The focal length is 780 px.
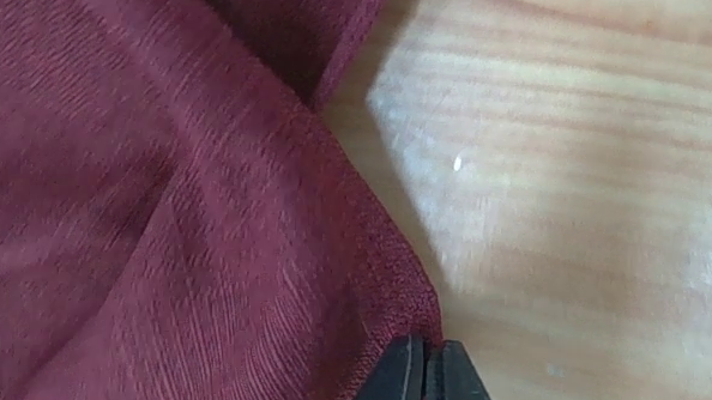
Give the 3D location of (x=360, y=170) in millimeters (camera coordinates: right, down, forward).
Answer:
(1, -6, 154)

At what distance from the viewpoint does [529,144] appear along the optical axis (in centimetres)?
14.4

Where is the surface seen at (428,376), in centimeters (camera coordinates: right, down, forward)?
(1.2, 2.8, 12.0)

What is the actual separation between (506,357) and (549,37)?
62 mm

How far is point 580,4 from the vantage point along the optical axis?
5.39 inches

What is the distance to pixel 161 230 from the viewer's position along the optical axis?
0.151 meters

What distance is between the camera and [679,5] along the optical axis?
132 millimetres

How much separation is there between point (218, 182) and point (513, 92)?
56 millimetres

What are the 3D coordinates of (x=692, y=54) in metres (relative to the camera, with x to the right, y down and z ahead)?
(0.059, -0.025, 0.133)

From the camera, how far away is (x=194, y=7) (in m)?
0.142

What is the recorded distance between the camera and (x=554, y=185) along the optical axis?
14.3 cm

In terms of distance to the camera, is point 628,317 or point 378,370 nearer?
point 378,370

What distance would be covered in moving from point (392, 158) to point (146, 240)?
50 mm

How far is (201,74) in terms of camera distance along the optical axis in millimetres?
139

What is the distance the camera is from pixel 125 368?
153 millimetres

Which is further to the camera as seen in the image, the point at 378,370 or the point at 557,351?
the point at 557,351

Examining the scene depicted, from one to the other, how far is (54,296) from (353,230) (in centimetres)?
7.1

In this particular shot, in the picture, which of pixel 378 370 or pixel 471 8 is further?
pixel 471 8

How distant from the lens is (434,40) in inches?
5.74

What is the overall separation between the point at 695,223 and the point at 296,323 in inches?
2.95

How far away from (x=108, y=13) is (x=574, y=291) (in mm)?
99
